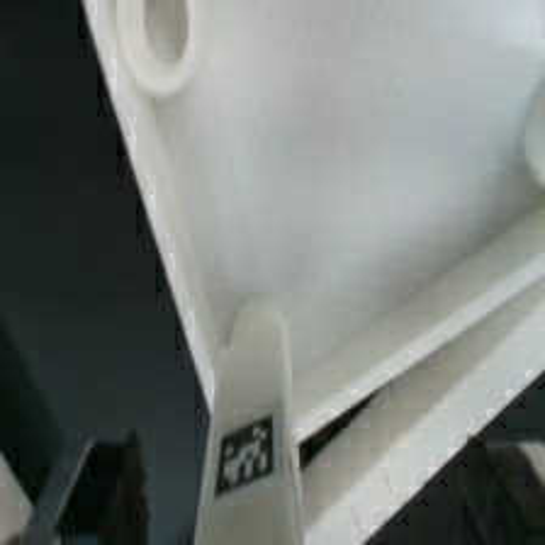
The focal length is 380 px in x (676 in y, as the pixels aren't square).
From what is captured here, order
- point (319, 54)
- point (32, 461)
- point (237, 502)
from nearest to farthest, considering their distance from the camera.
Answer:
point (237, 502)
point (319, 54)
point (32, 461)

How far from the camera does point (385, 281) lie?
209 millimetres

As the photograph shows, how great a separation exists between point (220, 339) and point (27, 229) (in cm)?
10.6

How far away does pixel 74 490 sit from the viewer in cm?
7.3

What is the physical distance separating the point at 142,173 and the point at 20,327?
0.10 metres

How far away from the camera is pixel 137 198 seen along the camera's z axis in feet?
0.66

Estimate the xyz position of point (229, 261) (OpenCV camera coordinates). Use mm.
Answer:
(-25, -2, 205)

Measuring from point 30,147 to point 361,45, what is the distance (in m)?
0.17

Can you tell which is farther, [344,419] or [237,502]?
[344,419]

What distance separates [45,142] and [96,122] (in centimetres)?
2.7

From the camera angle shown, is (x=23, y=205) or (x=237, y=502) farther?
(x=23, y=205)

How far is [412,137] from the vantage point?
0.639ft

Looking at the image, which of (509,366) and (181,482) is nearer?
(509,366)

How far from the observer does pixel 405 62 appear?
18.8 cm

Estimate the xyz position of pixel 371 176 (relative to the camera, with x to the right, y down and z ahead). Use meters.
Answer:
(0.049, -0.027, 0.198)

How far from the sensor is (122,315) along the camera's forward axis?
0.21 meters

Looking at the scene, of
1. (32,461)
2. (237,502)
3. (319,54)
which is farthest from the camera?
(32,461)

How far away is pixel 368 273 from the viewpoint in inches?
8.18

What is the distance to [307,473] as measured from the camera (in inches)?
8.99

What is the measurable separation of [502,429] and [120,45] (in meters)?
0.23

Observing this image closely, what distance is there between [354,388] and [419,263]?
54 mm

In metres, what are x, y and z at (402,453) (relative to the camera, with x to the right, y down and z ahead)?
(0.065, 0.054, 0.200)

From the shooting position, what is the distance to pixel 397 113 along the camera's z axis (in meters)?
0.19
